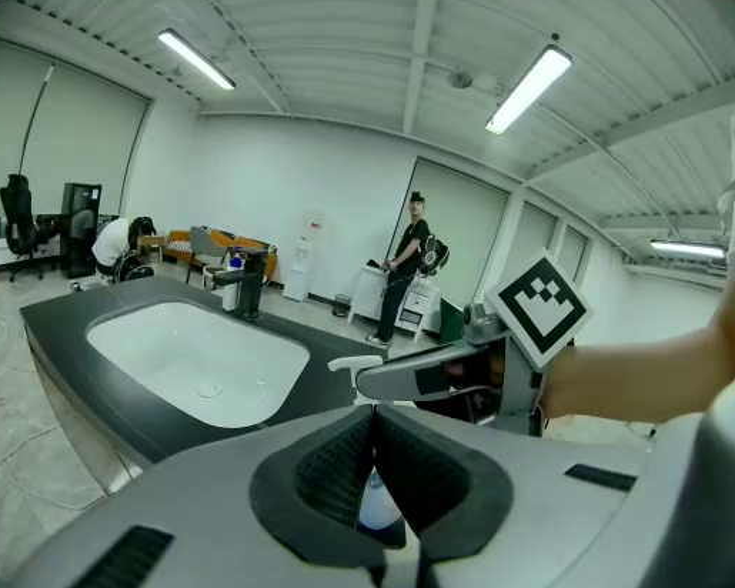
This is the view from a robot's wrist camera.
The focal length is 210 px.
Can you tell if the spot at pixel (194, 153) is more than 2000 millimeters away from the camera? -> yes
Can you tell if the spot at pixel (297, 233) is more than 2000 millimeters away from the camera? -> yes
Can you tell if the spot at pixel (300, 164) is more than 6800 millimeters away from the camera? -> no
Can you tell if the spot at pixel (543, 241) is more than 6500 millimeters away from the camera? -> no
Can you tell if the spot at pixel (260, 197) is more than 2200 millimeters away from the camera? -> yes
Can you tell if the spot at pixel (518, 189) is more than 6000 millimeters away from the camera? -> no
